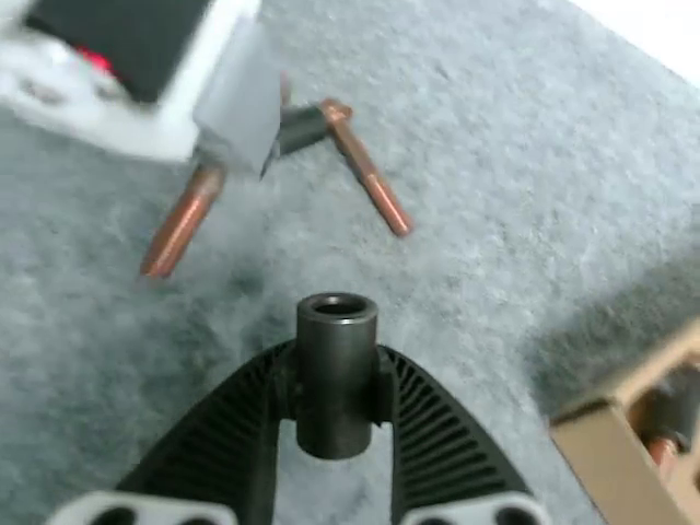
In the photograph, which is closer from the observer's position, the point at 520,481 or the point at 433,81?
the point at 520,481

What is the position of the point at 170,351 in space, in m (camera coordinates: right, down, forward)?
(-0.066, 0.030, 0.167)

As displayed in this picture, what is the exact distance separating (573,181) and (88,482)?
0.263m

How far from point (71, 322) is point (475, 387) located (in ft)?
0.477

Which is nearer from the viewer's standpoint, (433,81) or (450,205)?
(450,205)

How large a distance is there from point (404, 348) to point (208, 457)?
116mm

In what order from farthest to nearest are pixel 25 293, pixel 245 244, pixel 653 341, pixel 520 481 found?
pixel 653 341
pixel 245 244
pixel 25 293
pixel 520 481

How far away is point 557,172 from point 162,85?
9.84 inches

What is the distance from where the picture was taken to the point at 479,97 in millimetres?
291

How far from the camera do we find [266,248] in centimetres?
19.7

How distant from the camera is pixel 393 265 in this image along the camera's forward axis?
0.211m

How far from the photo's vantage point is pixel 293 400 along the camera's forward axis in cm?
11.5

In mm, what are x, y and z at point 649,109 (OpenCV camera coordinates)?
(196, -106, 341)

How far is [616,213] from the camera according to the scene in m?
0.274

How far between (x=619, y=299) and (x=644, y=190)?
0.089 m

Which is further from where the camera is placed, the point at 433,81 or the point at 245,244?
the point at 433,81

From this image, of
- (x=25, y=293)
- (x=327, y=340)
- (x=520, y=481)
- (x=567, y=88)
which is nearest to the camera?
(x=520, y=481)

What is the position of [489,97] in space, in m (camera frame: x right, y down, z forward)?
(0.074, -0.098, 0.294)

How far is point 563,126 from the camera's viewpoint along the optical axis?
30.1 cm

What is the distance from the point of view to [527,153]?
278mm

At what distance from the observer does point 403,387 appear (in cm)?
11.1

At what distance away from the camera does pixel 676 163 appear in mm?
317

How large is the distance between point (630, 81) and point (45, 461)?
39.9cm
